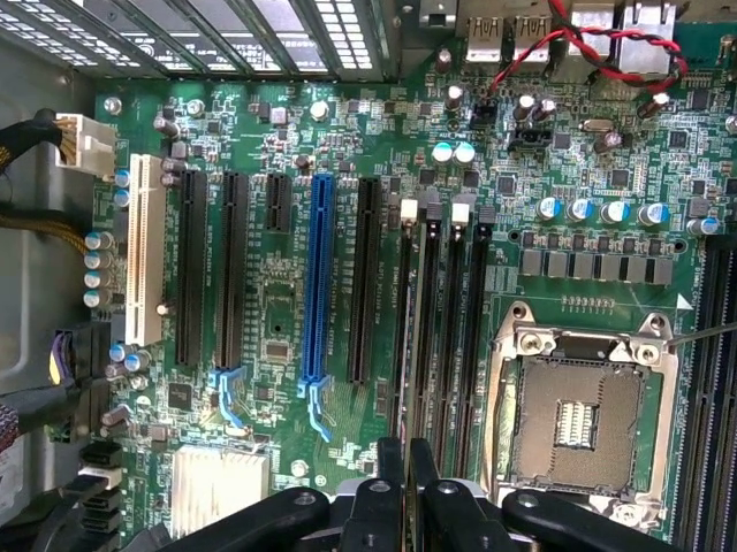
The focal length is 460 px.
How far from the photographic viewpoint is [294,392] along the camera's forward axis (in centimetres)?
21.3

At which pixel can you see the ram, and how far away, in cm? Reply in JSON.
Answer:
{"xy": [403, 346], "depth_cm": 20.3}

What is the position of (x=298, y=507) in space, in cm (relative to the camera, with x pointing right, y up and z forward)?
(-1.4, -4.5, 8.9)

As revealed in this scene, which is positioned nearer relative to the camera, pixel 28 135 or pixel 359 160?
pixel 28 135

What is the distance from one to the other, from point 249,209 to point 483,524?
16.7 cm

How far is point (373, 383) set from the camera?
20.8 cm

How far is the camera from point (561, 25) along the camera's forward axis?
16.9 centimetres

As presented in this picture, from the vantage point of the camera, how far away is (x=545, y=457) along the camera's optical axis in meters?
0.20

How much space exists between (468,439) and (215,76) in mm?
200

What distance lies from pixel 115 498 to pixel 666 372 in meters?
0.26

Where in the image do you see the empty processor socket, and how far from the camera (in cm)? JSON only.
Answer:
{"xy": [576, 415], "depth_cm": 19.6}

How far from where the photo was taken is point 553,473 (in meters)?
0.20

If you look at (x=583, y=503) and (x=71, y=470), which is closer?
(x=583, y=503)

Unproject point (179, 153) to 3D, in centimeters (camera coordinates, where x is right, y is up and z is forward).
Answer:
(-8.8, 6.0, 21.1)

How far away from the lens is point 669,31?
15.6 cm

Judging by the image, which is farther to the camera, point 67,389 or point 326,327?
point 326,327

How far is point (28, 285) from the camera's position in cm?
19.6

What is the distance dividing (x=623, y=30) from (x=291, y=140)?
0.14 m

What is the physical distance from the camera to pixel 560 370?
0.20 metres
